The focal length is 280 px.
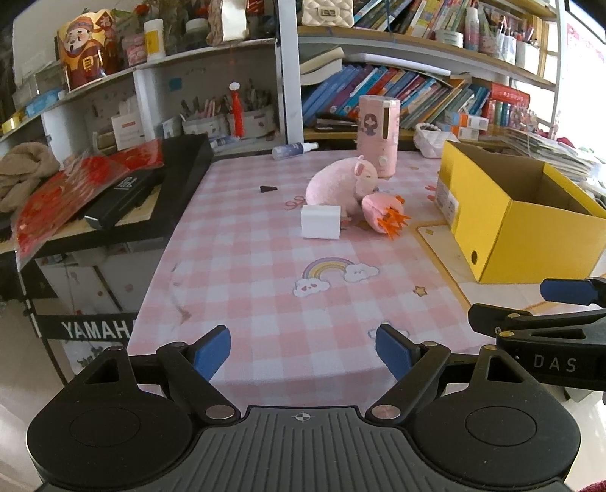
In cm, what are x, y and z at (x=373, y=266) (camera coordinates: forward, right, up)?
(33.6, 8.4, -0.6)

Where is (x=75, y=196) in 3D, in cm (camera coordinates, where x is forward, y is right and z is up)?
(48.1, -52.7, 15.1)

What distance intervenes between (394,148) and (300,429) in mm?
554

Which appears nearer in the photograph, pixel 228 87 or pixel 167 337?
pixel 167 337

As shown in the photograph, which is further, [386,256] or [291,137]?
[291,137]

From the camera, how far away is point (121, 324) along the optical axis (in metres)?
0.759

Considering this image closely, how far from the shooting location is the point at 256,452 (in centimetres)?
4.7

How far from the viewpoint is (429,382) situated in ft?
0.232

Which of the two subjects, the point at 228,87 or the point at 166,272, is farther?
the point at 228,87

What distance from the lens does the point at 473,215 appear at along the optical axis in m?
0.316

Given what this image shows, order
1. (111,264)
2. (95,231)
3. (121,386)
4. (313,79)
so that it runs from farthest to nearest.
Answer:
(111,264), (313,79), (95,231), (121,386)

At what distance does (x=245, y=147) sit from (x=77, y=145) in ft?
2.253

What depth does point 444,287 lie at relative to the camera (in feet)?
0.999

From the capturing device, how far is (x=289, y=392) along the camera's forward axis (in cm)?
22.1

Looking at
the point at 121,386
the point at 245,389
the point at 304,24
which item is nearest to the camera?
the point at 121,386

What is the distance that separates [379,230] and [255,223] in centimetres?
18.1

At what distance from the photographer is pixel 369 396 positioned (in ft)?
0.705

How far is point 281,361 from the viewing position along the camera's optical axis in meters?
0.242

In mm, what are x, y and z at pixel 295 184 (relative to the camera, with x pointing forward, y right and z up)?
(524, -16, 146)

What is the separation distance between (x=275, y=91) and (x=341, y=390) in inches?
34.50

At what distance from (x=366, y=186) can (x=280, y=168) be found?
28.2 cm

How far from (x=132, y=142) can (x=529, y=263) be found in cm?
96.6

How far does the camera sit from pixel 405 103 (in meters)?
0.694
